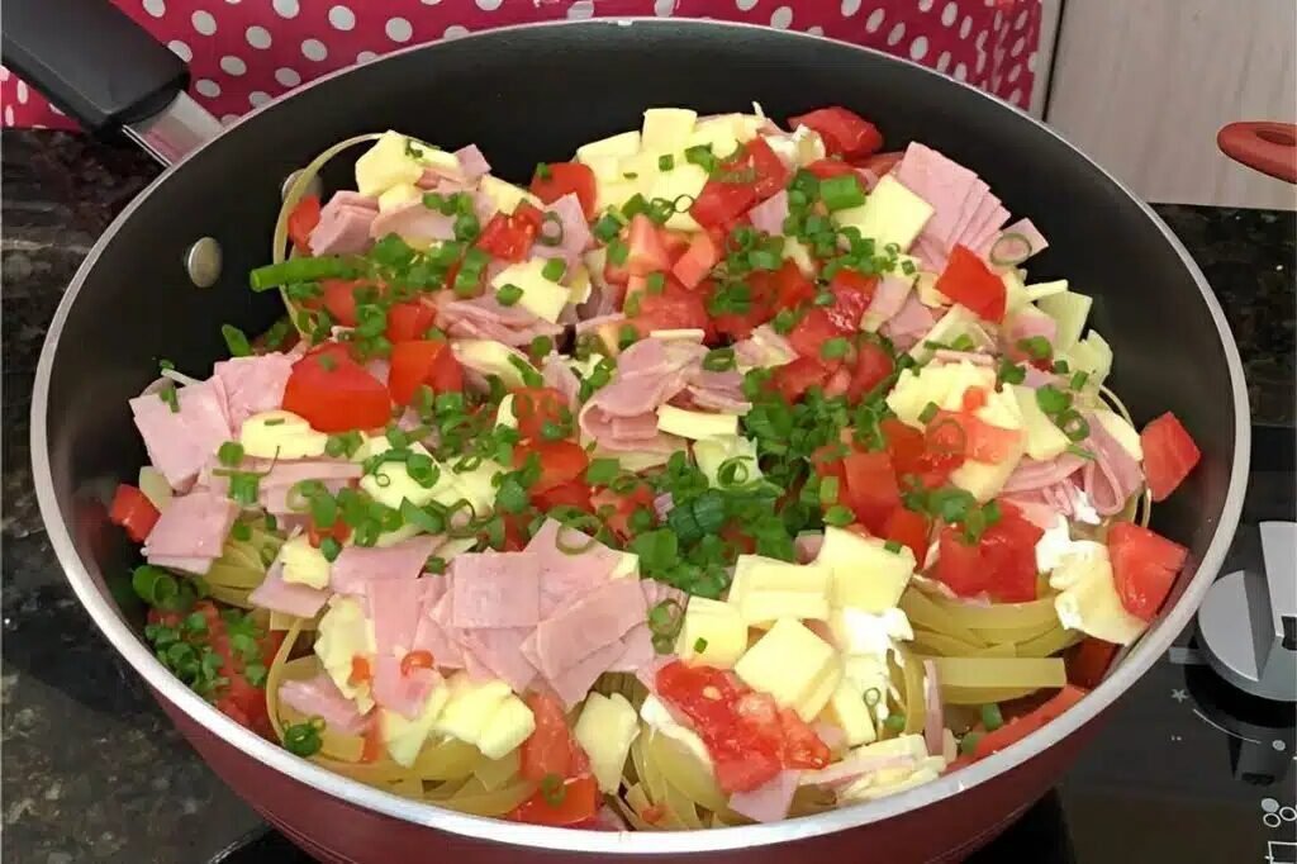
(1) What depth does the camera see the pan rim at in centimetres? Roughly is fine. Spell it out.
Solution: forty-three centimetres
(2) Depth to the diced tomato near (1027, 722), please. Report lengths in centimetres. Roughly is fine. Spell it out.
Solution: forty-nine centimetres
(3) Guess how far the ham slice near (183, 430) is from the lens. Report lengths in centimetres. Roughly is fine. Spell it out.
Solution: fifty-four centimetres
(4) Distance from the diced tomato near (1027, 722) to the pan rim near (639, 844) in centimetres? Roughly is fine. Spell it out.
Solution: eleven centimetres
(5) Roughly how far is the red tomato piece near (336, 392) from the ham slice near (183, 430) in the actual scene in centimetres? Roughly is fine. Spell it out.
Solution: four centimetres
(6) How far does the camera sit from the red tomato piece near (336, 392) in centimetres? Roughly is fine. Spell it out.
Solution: fifty-four centimetres
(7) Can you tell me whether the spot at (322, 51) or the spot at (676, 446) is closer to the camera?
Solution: the spot at (676, 446)
